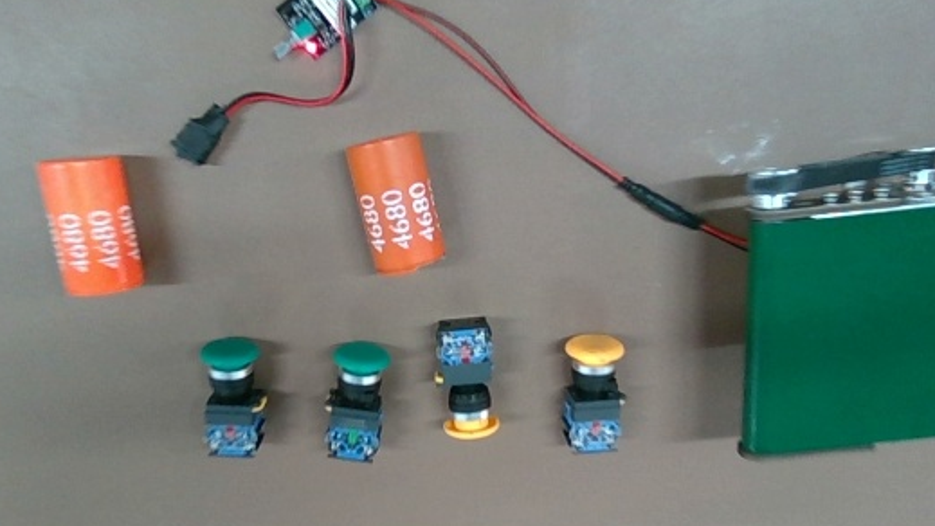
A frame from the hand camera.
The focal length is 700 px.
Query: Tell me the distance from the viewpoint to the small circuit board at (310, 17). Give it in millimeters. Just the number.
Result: 408
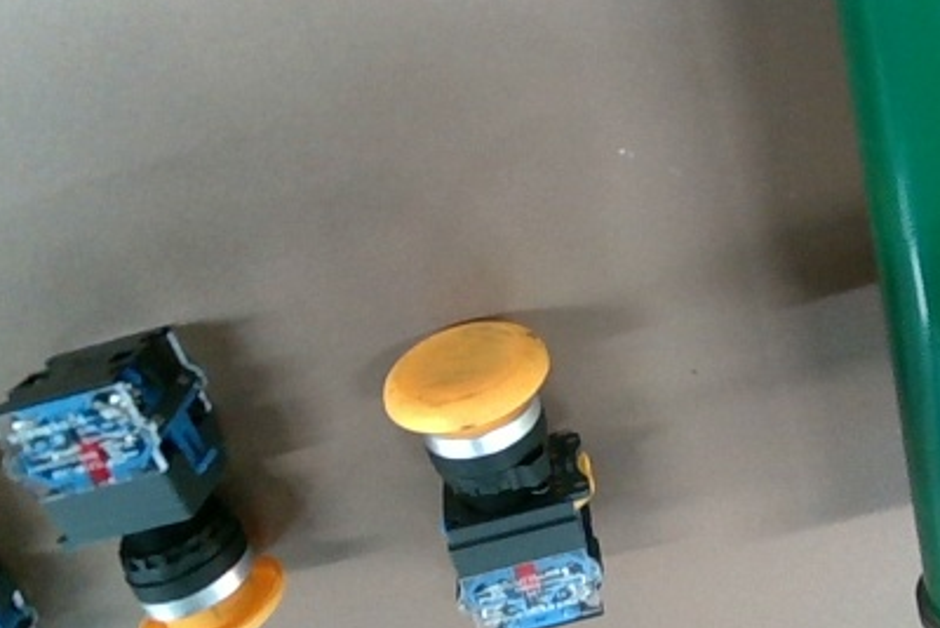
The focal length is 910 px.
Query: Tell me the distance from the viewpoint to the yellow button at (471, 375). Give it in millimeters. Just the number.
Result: 205
